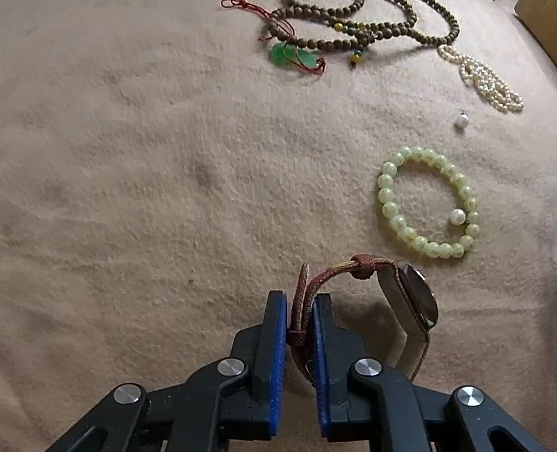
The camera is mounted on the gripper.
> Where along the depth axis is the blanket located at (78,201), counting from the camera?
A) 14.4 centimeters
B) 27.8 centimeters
A
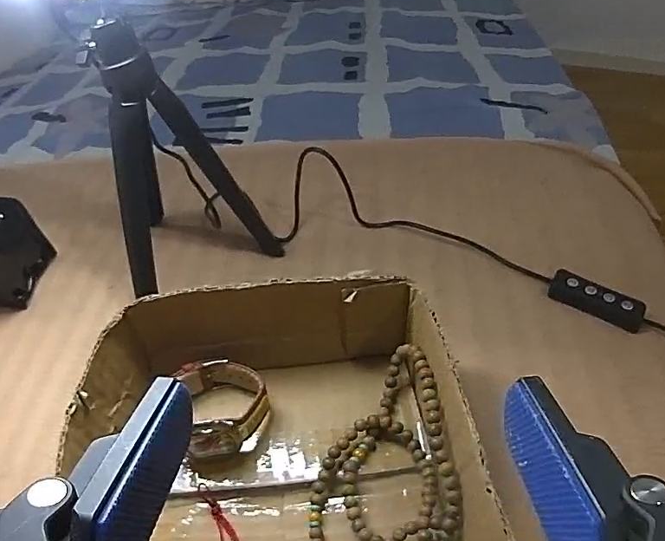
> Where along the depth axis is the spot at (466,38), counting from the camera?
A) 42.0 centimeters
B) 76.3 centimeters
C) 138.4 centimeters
B
